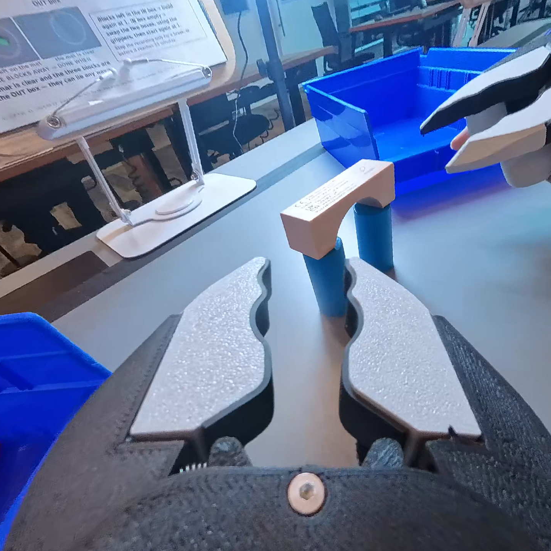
What's the distance from my viewpoint to the spot at pixel (x=27, y=104), in millimeters? Number only.
337
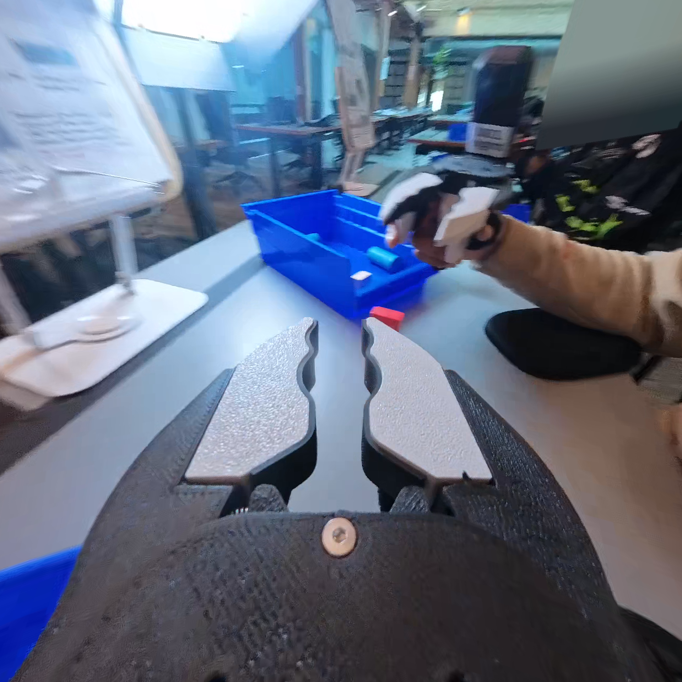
What's the distance from my viewpoint to the spot at pixel (x=393, y=422), in millimeters? Number only.
76
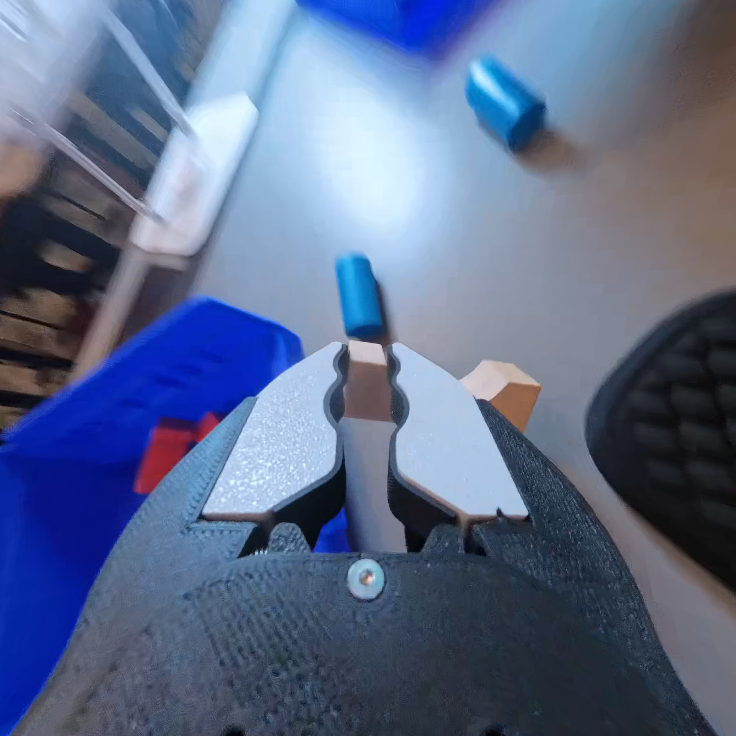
What's the distance from my viewpoint to the spot at pixel (x=455, y=425), in millimeters? Number only.
85
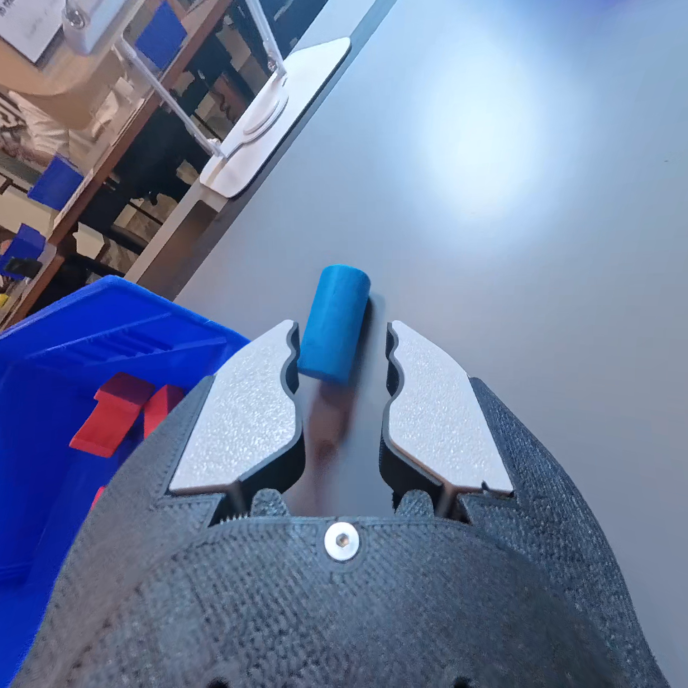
What's the distance from my viewpoint to the spot at pixel (x=9, y=237), in millimeters? Number only.
1683
